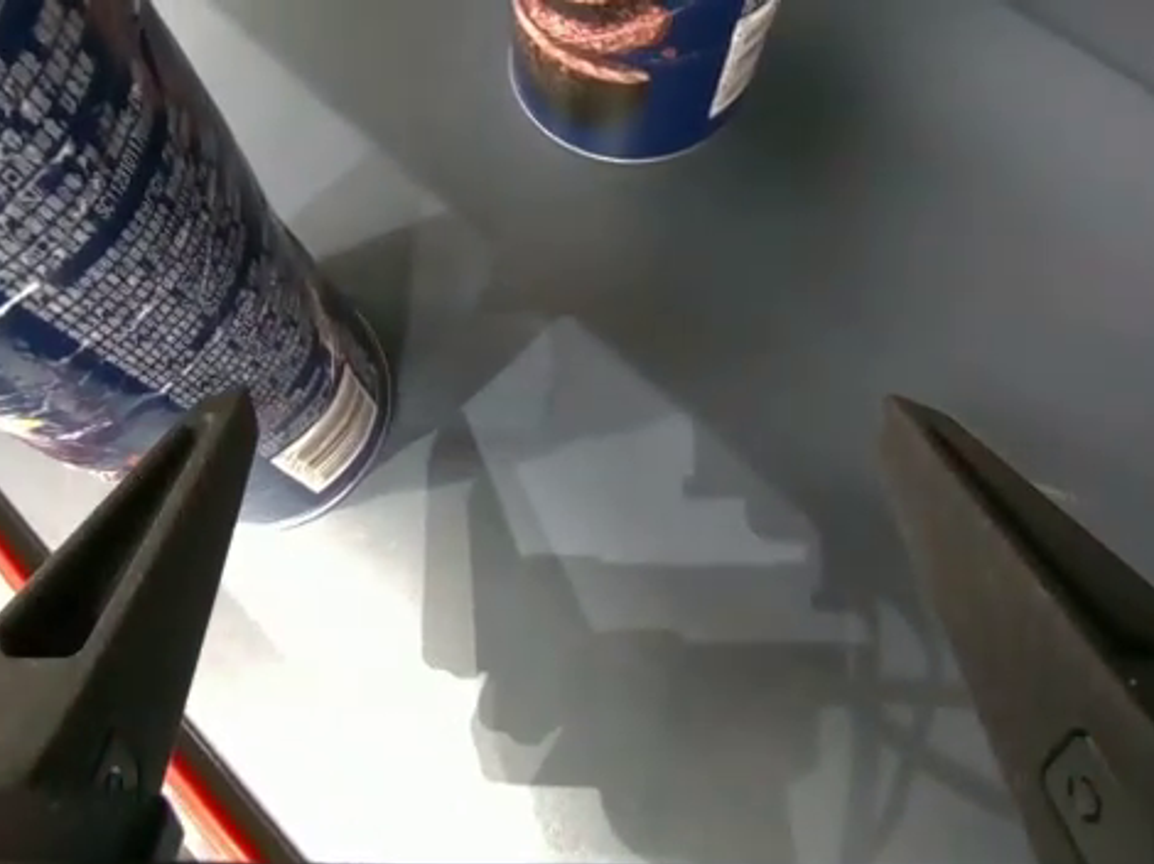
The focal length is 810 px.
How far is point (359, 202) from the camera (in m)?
0.233
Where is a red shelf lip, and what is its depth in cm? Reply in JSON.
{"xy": [234, 848], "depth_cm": 18.7}
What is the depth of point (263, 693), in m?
0.199
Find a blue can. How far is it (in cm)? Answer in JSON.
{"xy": [632, 69], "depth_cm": 19.3}
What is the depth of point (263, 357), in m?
0.136
